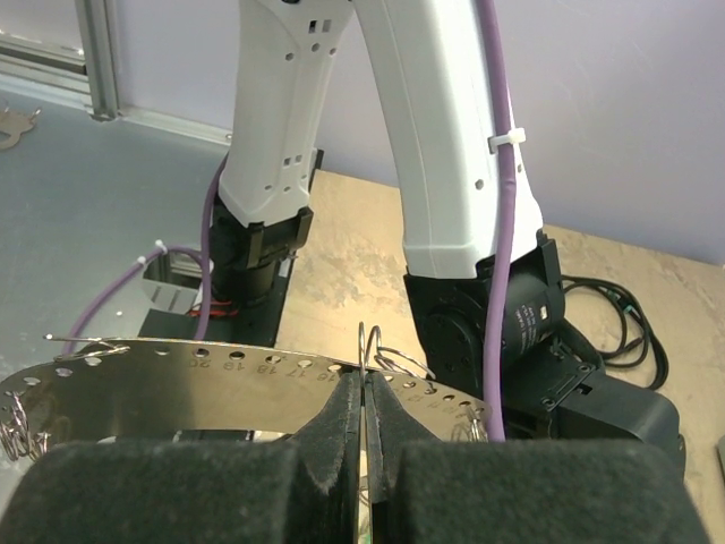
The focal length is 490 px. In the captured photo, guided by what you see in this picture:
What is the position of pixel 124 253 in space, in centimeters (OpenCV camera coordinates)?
(-26.2, -2.0, 54.2)

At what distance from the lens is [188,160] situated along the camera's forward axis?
0.673 m

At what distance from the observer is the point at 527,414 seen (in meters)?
0.252

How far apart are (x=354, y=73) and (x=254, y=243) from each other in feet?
1.146

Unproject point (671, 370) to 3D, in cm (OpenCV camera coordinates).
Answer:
(40.2, 12.8, 62.7)

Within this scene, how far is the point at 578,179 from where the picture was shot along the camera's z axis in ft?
2.469

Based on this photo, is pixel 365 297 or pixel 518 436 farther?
pixel 365 297

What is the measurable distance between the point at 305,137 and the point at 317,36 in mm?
79

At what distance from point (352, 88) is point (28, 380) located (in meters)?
0.612

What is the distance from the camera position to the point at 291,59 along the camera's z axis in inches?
12.52

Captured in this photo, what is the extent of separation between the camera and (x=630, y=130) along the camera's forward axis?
693mm

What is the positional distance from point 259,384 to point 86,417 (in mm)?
53

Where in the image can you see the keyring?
[369,346]

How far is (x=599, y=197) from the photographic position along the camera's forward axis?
0.772 metres

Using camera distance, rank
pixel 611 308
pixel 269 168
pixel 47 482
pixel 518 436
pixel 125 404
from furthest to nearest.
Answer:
pixel 611 308
pixel 269 168
pixel 518 436
pixel 125 404
pixel 47 482

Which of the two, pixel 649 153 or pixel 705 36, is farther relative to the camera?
pixel 649 153

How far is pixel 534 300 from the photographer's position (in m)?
0.259

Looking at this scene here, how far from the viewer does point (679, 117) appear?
67.5 cm
